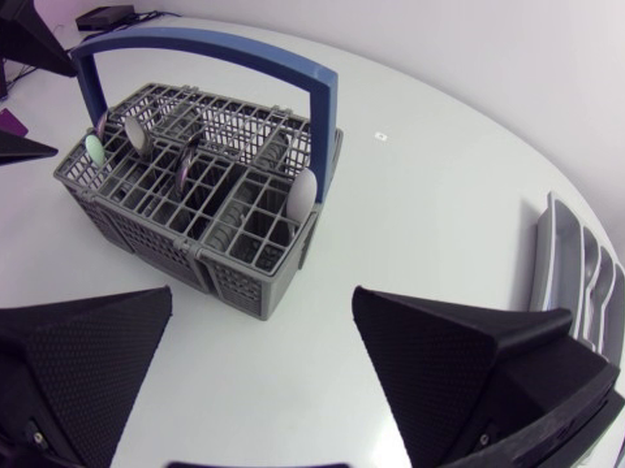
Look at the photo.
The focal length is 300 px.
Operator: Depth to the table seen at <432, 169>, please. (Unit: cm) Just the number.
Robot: 41.1
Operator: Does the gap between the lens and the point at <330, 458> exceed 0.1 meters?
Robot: Yes.
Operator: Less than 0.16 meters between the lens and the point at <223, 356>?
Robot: No.
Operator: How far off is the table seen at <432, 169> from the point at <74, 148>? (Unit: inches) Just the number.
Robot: 17.6
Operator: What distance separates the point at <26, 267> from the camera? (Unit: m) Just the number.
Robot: 0.238
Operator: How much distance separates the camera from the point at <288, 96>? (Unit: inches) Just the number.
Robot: 17.9
